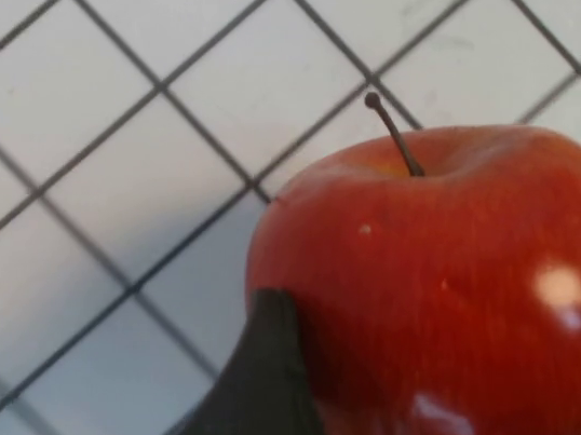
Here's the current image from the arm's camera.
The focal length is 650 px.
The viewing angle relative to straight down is 5 deg.
